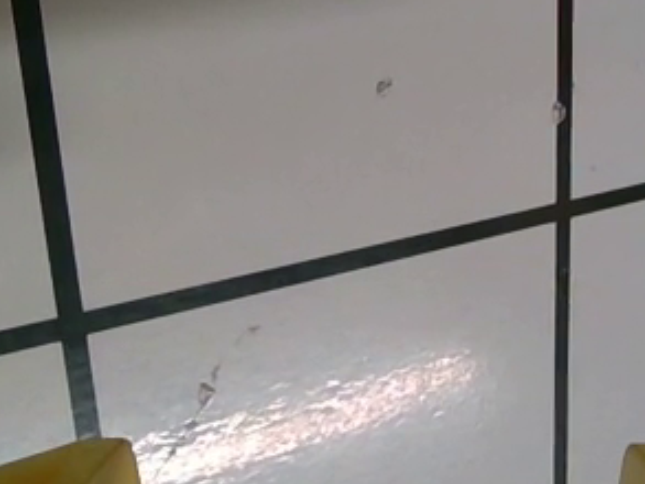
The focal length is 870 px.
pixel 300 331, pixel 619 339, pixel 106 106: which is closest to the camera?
pixel 106 106

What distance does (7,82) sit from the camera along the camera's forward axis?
0.13m

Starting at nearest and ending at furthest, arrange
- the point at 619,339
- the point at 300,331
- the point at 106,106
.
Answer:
the point at 106,106
the point at 300,331
the point at 619,339

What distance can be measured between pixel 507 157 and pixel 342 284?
42mm

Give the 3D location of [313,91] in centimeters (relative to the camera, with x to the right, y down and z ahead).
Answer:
(-0.1, -2.6, 14.8)

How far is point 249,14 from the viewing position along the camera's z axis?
13.9 centimetres

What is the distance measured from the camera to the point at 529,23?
0.16 meters

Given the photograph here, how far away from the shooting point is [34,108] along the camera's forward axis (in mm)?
129

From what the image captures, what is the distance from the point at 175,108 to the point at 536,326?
0.09m

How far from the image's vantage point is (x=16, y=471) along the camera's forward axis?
86mm

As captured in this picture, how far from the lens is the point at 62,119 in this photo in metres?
0.13

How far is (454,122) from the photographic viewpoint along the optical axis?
16.2 cm

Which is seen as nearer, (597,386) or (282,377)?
(282,377)

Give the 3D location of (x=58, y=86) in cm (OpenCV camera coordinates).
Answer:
(-3.9, -2.3, 13.0)

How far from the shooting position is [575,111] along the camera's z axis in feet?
0.57

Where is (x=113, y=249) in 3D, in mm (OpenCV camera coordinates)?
(-33, 1, 140)

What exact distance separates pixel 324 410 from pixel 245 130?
0.184 feet

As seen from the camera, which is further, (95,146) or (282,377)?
(282,377)

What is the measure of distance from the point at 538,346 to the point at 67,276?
0.10 meters

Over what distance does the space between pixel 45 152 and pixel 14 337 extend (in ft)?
0.10

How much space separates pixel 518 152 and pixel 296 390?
6.3 cm

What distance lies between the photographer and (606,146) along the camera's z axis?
0.591 feet
